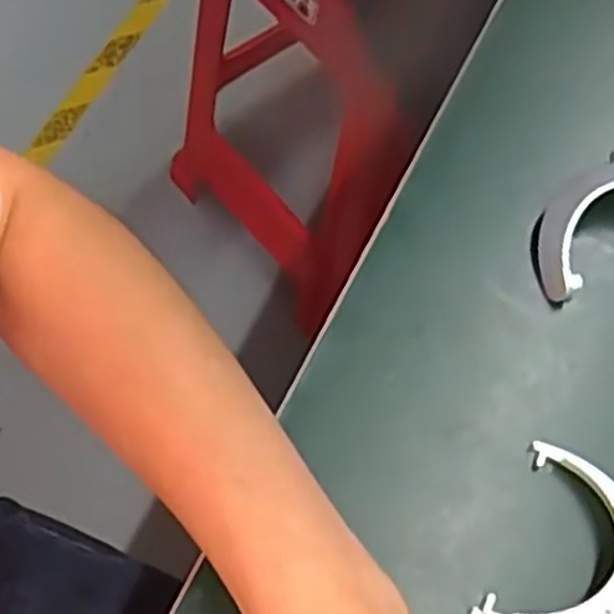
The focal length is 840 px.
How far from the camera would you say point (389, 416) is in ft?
1.059

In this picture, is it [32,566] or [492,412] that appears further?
[32,566]

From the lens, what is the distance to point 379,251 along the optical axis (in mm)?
350

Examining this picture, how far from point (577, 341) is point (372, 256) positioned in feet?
0.281

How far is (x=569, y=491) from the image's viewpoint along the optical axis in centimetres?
31.0

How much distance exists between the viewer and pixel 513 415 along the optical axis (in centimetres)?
32.7

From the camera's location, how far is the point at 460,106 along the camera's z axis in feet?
1.287

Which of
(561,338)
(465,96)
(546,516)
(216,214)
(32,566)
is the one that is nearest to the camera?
(546,516)

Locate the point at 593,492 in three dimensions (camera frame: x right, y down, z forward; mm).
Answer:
(100, 66, 307)

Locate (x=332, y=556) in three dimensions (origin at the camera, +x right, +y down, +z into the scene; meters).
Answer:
(0.007, 0.071, 0.237)

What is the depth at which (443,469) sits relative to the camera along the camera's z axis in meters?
0.316

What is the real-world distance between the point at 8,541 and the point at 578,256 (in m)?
0.356

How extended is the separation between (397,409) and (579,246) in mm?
98

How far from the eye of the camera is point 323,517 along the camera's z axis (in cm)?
24.8

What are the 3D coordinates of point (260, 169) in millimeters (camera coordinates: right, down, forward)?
(-67, -188, 1182)

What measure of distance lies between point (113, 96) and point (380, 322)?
1167mm

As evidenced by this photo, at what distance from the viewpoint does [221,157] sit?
1.183 metres

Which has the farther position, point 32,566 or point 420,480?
point 32,566

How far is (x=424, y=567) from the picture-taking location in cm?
29.5

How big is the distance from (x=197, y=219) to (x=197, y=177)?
71 millimetres

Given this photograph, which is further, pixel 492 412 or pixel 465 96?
pixel 465 96

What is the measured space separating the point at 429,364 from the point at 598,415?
66 millimetres

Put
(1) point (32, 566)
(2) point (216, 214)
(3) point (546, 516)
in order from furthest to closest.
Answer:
(2) point (216, 214) → (1) point (32, 566) → (3) point (546, 516)
